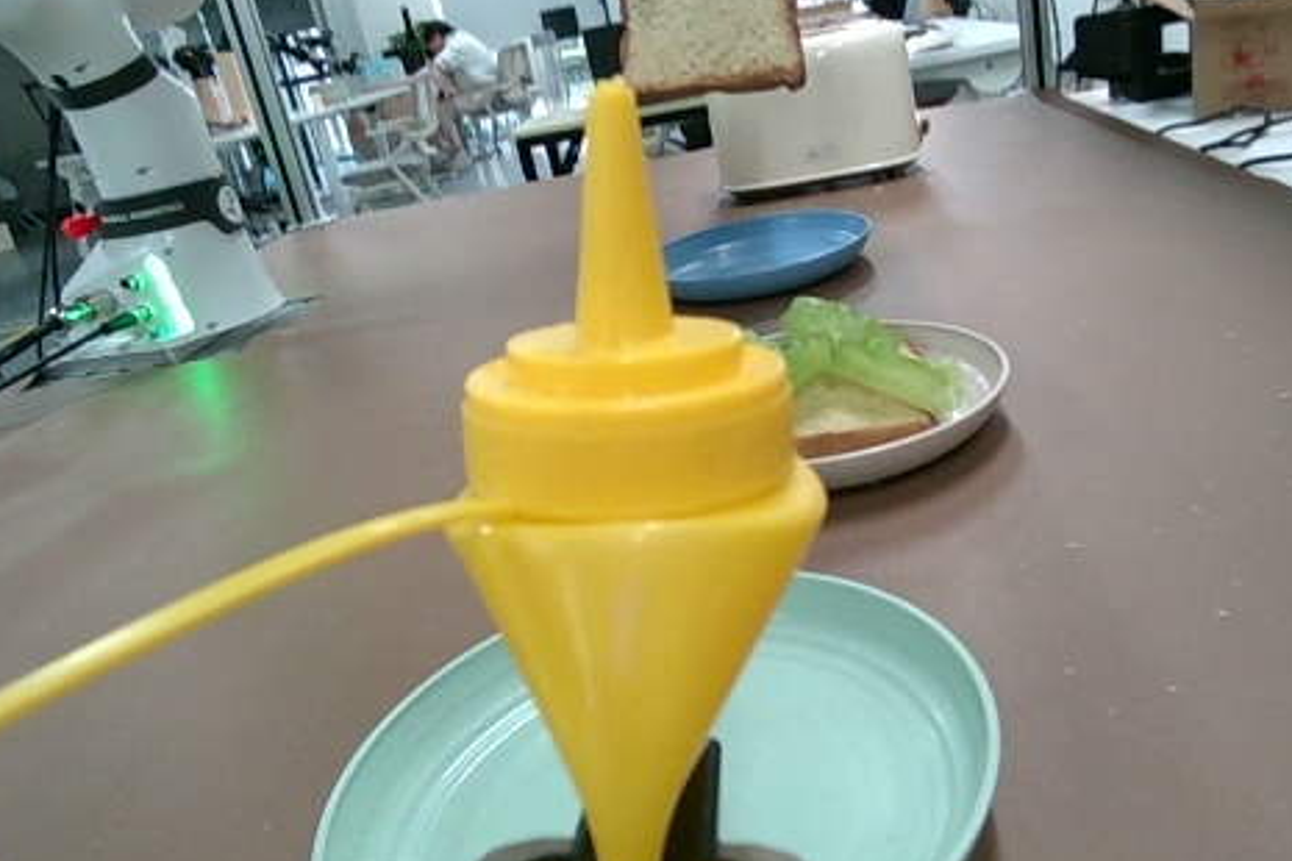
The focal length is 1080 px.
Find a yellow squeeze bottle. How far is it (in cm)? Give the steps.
Location: (629, 429)
Edge pixels: (496, 617), (820, 519)
Span in the image = √((820 - 496)² + (617 - 519)²) = 338 px
Physical span ≈ 3.6 cm
Distance = focal length × physical span / span in the image = 1080 × 3.6 / 338 = 11.5 cm
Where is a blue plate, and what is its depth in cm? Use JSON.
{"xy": [726, 248], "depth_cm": 95.7}
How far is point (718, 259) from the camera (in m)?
0.945
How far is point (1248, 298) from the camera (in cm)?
65.4
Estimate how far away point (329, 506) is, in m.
0.598
